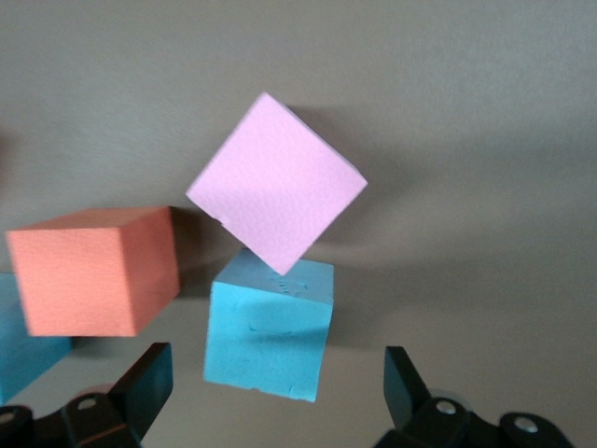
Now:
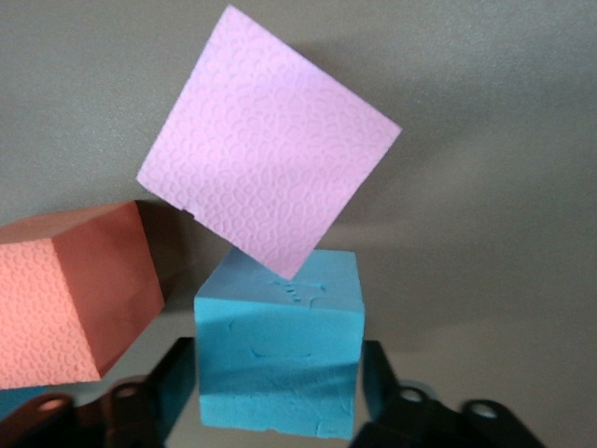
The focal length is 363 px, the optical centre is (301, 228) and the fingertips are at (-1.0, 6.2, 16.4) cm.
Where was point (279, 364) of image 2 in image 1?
[267, 338]
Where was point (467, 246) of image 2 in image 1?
[420, 269]
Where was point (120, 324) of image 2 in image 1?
[151, 298]
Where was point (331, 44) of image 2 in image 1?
[331, 110]
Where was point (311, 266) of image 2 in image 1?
[299, 270]
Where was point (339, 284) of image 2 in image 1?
[317, 284]
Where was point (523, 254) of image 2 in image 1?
[462, 280]
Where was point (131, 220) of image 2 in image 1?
[165, 221]
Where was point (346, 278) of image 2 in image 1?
[324, 281]
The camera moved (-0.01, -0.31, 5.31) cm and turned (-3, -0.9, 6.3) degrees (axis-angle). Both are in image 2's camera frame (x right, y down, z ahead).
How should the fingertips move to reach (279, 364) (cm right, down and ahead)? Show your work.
Same point in image 1: (267, 338)
Lens distortion: small
Corrected for the turn = (267, 338) rotated by (3, 0.9, -6.3) degrees = (284, 320)
Parallax in y = 320 - 364 = -44 px
Pixels from centre = 320 - 228 = 92 px
Depth = (focal length * move down - pixels from centre * move ahead) / parallax = (363 * (-0.31) - 92 * 5.31) / (-44) = (-112.53 - 488.52) / (-44) = -601.05 / (-44) = 13.7 cm
Right of the camera = (x - centre x) * depth / focal length = (279 - 301) * 13.7 / 363 = -0.8 cm
Down from the camera = (y - centre y) * depth / focal length = (364 - 228) * 13.7 / 363 = 5.1 cm
Offset = (right, down, depth) - fingertips = (-0.8, 5.1, 13.7) - (-1.0, 6.2, 16.4) = (0.2, -1.1, -2.7) cm
Between the fingers? maybe
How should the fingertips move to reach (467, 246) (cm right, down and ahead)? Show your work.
Same point in image 1: (420, 269)
Lens distortion: small
Corrected for the turn = (420, 269) rotated by (3, 0.9, -6.3) degrees = (429, 236)
Parallax in x = 429 - 467 = -38 px
Pixels from centre = 429 - 301 = 128 px
Depth = (focal length * move right - pixels from centre * move ahead) / parallax = (363 * (-0.01) - 128 * 5.31) / (-38) = (-3.63 - 679.68) / (-38) = -683.31 / (-38) = 18.0 cm
Right of the camera = (x - centre x) * depth / focal length = (467 - 301) * 18.0 / 363 = 8.2 cm
Down from the camera = (y - centre y) * depth / focal length = (246 - 228) * 18.0 / 363 = 0.9 cm
Offset = (right, down, depth) - fingertips = (8.2, 0.9, 18.0) - (-1.0, 6.2, 16.4) = (9.2, -5.3, 1.6) cm
Between the fingers? no
